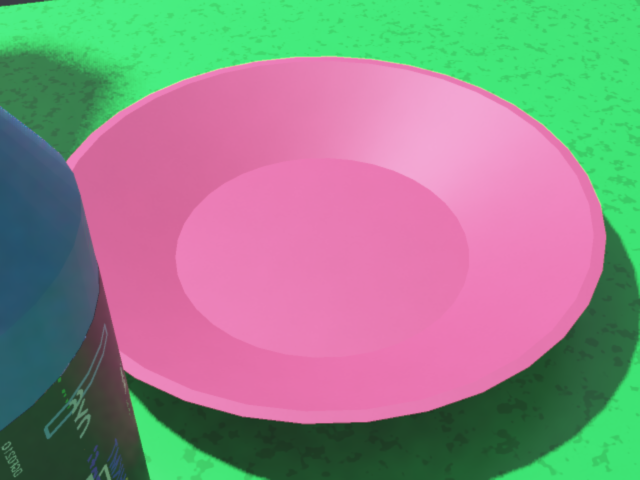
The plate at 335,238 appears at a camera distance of 237 millimetres.
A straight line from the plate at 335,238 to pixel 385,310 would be 30 millimetres long.
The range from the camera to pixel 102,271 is 211 millimetres.
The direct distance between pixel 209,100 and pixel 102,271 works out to 77 millimetres.
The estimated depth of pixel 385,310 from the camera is 216 millimetres.
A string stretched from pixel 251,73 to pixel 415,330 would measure 107 millimetres.
